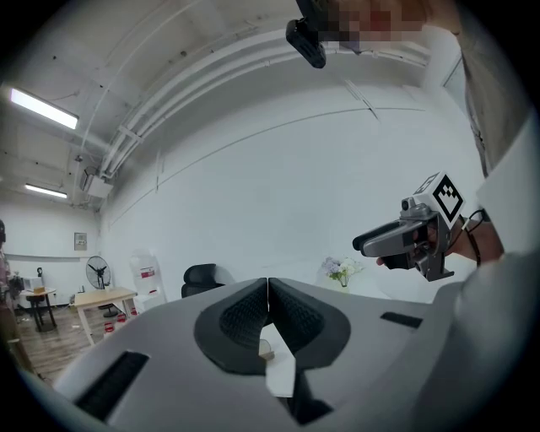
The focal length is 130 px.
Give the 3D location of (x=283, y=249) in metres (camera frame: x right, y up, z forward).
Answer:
(0.086, -0.217, 0.811)

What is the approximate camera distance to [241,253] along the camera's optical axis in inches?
34.53

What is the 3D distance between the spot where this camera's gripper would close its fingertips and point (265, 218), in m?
0.76

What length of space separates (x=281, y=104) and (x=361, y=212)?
3.773 feet

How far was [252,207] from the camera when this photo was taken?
897 millimetres

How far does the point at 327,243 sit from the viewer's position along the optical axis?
0.74m

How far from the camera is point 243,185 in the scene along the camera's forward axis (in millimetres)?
937

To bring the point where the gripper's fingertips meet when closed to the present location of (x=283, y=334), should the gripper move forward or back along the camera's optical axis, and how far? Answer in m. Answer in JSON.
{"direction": "back", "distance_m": 0.028}

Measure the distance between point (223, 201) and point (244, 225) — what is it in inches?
10.65

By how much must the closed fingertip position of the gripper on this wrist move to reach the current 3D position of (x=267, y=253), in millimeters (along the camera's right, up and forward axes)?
(-27, -198, 724)

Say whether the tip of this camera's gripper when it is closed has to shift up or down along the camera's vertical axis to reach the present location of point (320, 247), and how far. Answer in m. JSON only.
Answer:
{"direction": "down", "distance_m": 0.144}

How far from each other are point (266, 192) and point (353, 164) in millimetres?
649

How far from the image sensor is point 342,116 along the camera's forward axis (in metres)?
0.81

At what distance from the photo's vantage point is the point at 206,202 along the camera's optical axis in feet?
3.30

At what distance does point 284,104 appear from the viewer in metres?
0.95

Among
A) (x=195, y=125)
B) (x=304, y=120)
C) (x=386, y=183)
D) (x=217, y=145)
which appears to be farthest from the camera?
(x=195, y=125)

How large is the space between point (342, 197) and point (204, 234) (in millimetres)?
1061

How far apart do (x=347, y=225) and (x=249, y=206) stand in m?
0.67

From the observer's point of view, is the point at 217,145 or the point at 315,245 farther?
the point at 217,145

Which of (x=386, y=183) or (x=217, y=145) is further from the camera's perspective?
(x=217, y=145)

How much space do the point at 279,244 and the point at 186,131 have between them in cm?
169.6

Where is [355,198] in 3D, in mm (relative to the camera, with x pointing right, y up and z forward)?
(554, 113, 731)

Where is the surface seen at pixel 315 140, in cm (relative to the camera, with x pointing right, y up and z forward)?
(33.8, 56.7, 84.1)

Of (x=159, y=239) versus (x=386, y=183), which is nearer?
(x=386, y=183)

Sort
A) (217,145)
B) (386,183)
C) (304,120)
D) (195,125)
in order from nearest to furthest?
(386,183) → (304,120) → (217,145) → (195,125)

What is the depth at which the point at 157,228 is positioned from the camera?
1.16 m

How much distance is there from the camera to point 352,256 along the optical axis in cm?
69.1
